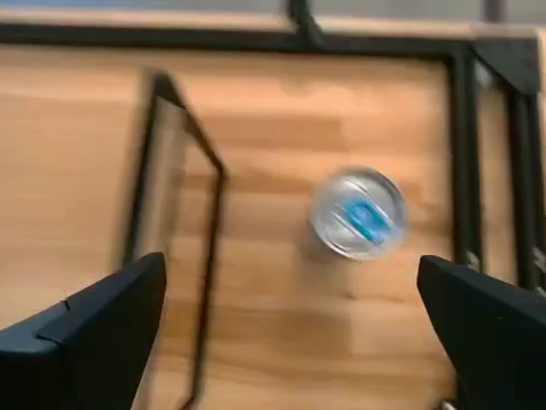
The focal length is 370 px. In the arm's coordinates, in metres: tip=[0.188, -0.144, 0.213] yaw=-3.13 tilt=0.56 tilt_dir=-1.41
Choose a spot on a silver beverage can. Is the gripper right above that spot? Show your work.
Silver beverage can: at (358, 206)
Where the gripper would land: (302, 274)
Error right in the image: about 0.030 m
Error up in the image: about 0.036 m
Image right, in the arm's axes = (cos(yaw), sin(yaw)) = (cos(-3.13), sin(-3.13)) = (-1.000, -0.012)
Image up, in the arm's axes = (-sin(yaw), cos(yaw)) = (0.012, -1.000)
Move = error right * image right + error up * image up = 0.030 * (-1.000, -0.012) + 0.036 * (0.012, -1.000) = (-0.030, -0.036) m
New position = tip + move = (0.188, -0.144) + (-0.030, -0.036) = (0.158, -0.180) m
Length of the move = sqrt((-0.030)^2 + (-0.036)^2) = 0.047 m
Lined up (within 0.02 m)? 0.047 >= 0.02, so no
